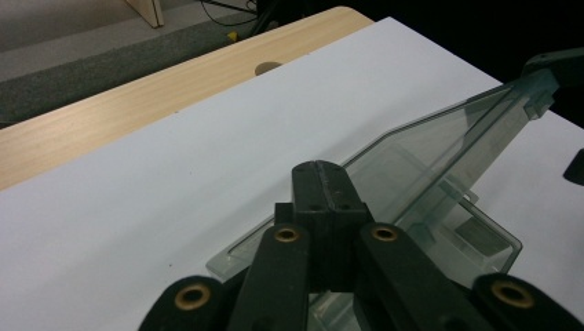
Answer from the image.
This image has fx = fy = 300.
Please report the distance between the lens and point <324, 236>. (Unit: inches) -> About 3.1 inches.
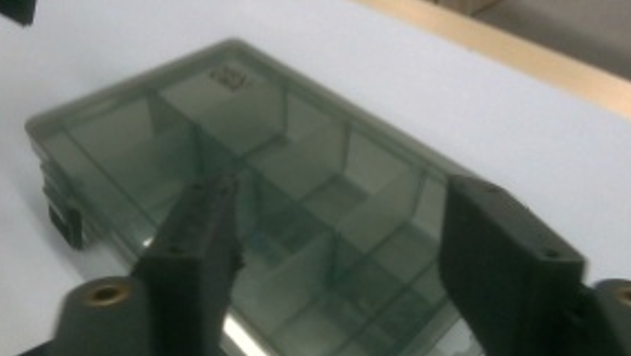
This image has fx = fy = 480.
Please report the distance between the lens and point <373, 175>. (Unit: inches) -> About 10.3 inches.
